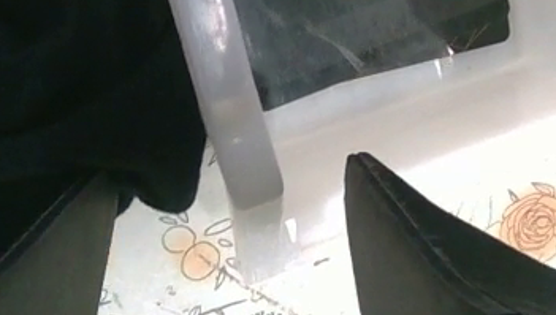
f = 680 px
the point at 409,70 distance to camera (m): 0.22
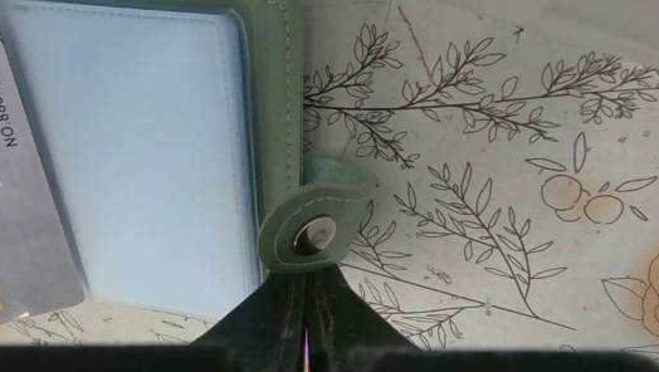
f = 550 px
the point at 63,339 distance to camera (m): 0.20
